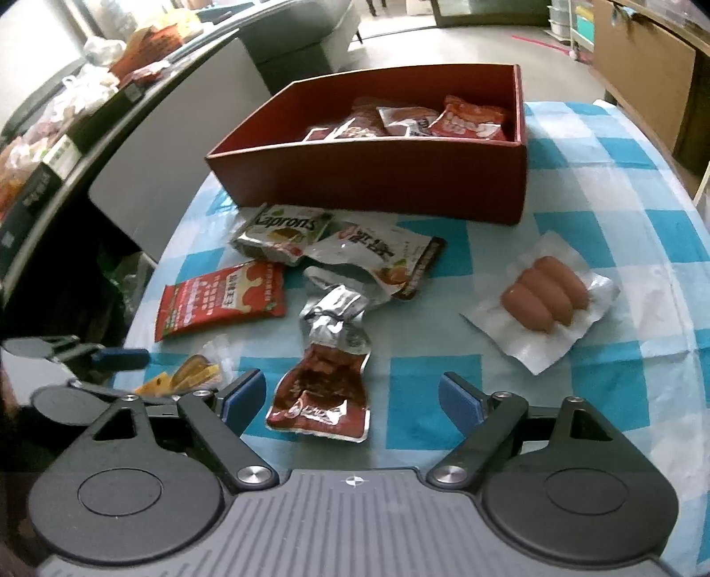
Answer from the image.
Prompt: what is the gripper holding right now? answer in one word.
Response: nothing

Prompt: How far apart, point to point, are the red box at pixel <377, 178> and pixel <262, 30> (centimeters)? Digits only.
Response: 80.1

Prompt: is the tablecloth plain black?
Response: no, it's blue and white checked.

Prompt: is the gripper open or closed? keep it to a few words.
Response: it's open

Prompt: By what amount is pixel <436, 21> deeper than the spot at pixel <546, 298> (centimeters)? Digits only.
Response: 105.3

